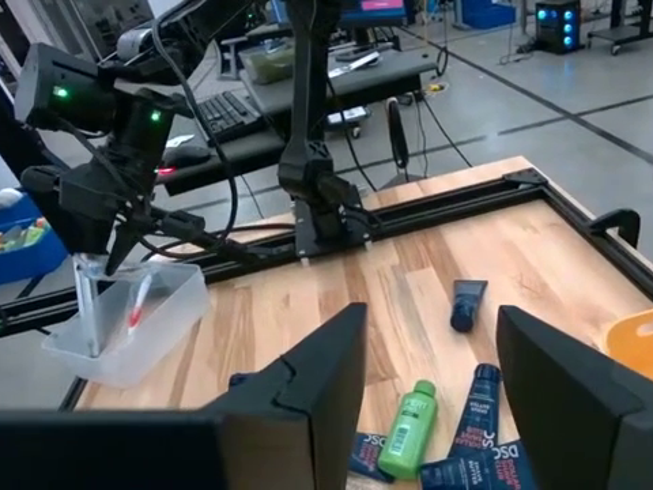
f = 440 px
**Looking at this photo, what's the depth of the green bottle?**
39.9 cm.

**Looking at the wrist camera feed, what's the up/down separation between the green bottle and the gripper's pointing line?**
Down 26.3 cm.

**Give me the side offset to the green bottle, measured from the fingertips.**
Left 0.3 cm.

